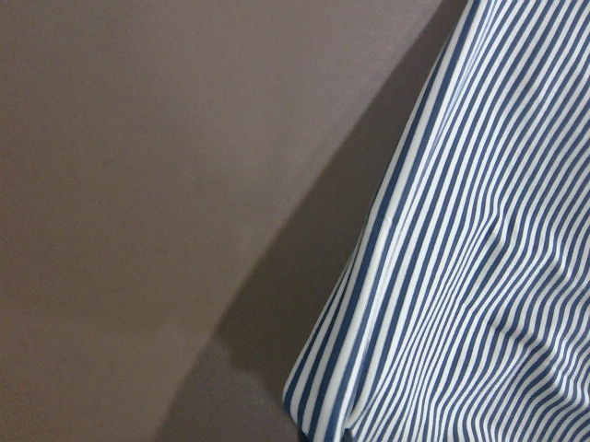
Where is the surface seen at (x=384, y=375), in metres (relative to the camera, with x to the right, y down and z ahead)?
(0.039, 0.067, 0.188)

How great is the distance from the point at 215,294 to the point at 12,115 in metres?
0.109

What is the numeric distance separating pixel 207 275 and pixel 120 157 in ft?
0.205

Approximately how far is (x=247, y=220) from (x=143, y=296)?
0.182 ft

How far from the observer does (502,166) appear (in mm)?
218

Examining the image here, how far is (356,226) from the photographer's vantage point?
0.206 m

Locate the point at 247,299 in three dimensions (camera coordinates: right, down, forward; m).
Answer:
(-0.022, 0.035, 0.195)

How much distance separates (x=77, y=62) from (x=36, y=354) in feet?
0.396

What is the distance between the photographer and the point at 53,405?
0.177m

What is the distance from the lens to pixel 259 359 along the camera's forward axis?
0.648ft

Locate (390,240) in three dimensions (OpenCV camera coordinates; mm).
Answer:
(41, 7, 185)

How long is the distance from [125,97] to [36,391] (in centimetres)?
12.7

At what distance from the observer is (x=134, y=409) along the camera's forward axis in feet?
0.608

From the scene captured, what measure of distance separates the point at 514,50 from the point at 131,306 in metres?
0.221

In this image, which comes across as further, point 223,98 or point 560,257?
point 560,257

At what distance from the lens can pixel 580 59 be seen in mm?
224

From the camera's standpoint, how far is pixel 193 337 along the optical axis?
0.190 m

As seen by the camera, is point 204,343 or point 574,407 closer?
point 204,343

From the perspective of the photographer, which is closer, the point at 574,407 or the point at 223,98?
the point at 223,98

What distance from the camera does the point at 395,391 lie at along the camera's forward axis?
193 millimetres

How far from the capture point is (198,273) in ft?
0.621
